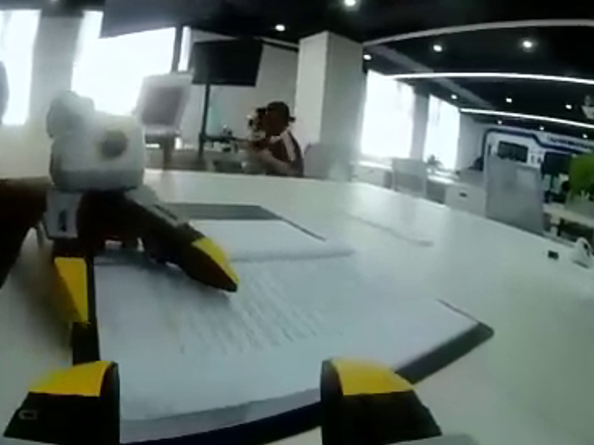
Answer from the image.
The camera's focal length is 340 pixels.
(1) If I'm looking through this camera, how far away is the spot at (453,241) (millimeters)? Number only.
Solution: 605
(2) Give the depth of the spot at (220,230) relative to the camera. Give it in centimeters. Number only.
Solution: 45.7
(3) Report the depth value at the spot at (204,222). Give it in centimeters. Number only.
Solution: 48.0
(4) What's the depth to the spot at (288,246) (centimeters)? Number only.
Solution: 43.2
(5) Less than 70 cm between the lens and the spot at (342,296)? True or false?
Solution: true
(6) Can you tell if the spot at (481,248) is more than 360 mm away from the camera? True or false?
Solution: true
